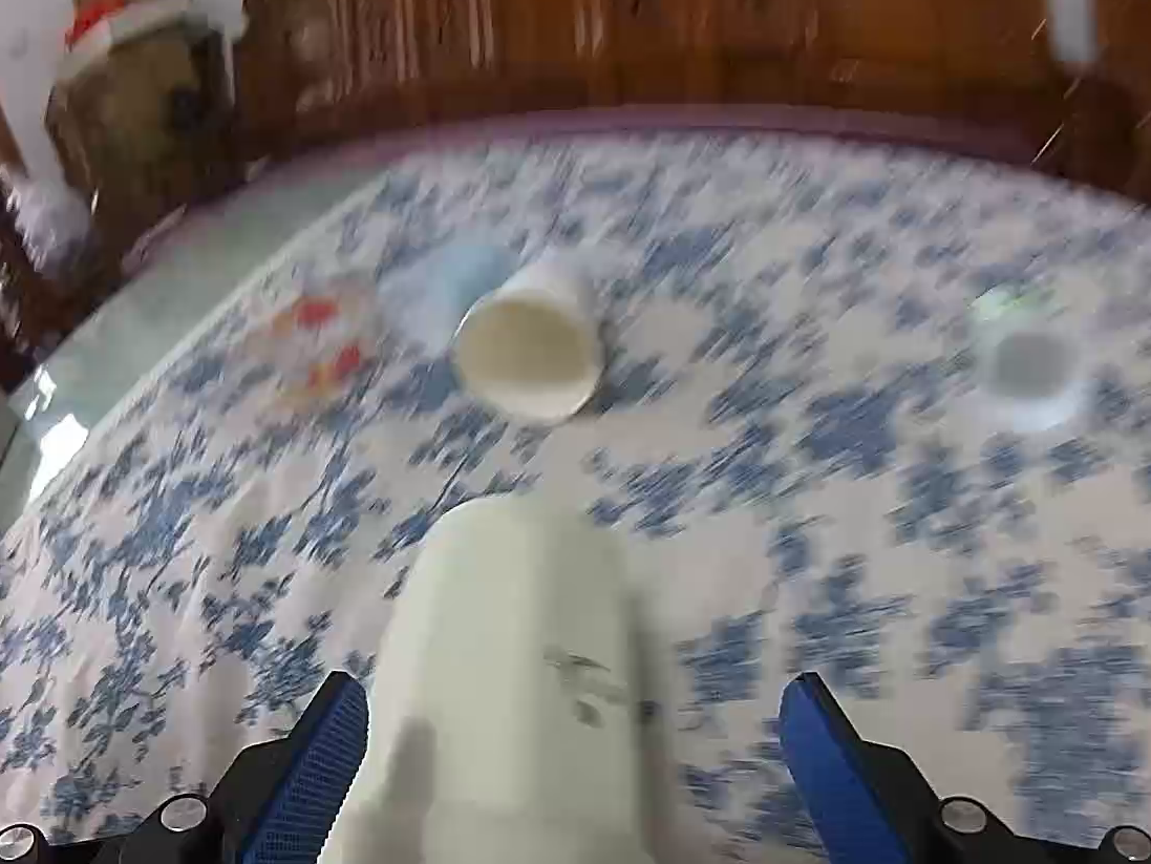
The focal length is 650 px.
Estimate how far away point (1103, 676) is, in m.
0.179
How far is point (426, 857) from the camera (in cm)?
11.4
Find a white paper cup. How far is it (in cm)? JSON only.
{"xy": [527, 346], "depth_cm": 30.7}
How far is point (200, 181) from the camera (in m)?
1.502
